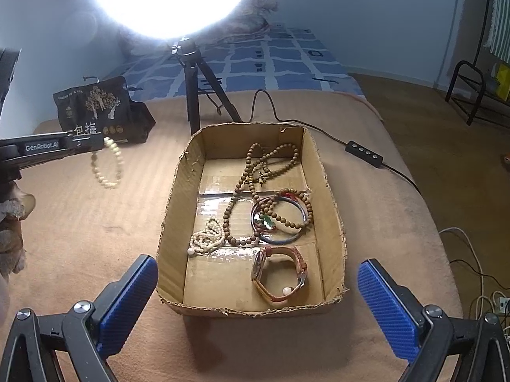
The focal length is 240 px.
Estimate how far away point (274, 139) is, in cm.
36.9
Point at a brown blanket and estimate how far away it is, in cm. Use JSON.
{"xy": [320, 368], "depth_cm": 18.6}
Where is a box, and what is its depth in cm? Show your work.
Pixel: (202, 285)
Edges: (164, 220), (340, 220)
Span in pixels = 340 - 164 = 176 px
Actual span ≈ 18.5 cm
Distance = focal length · actual span / span in pixels = 240 · 18.5 / 176 = 25.2 cm
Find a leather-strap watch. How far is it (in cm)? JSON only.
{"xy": [267, 251], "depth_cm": 25.1}
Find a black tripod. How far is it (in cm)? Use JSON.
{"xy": [191, 58], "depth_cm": 34.0}
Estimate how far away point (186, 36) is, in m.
0.319
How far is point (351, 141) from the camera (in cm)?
40.6
